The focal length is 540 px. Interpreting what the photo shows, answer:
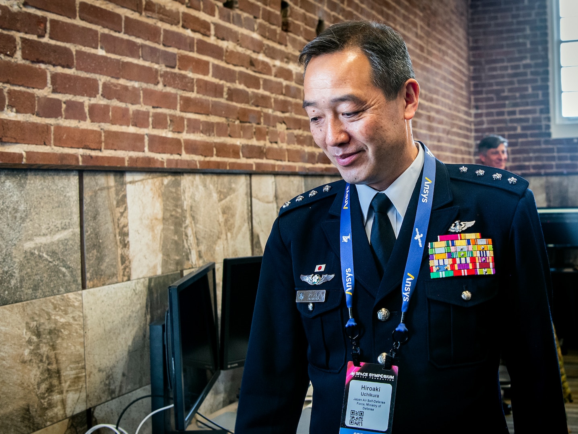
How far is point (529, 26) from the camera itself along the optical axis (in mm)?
6285

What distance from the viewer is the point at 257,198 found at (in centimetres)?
292

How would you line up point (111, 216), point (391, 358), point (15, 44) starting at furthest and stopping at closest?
point (111, 216) > point (15, 44) > point (391, 358)

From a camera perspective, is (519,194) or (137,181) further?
(137,181)

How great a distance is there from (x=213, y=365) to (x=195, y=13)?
1558 millimetres

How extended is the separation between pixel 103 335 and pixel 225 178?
3.23 ft

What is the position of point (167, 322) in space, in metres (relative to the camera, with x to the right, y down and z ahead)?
(-0.38, 0.33, 1.71)

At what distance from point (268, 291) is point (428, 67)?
14.7ft

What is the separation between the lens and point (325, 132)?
3.66 feet

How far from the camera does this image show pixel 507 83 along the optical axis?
641cm

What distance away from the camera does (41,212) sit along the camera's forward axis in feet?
5.93

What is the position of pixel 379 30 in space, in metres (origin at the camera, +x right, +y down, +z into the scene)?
(0.19, -0.40, 1.15)

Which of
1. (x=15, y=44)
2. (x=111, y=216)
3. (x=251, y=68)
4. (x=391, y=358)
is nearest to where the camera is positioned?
(x=391, y=358)

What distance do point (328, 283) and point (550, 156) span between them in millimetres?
5773

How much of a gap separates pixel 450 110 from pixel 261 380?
5120 mm

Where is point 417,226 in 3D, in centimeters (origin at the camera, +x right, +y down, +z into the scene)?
(28, 2, 116)

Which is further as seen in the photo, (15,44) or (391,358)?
(15,44)

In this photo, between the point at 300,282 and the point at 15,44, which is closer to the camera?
the point at 300,282

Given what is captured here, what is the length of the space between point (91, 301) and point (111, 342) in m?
0.18

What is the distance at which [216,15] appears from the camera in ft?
8.61

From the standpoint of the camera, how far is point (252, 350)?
124cm

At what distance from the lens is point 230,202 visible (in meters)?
2.71

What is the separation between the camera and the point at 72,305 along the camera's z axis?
6.23ft
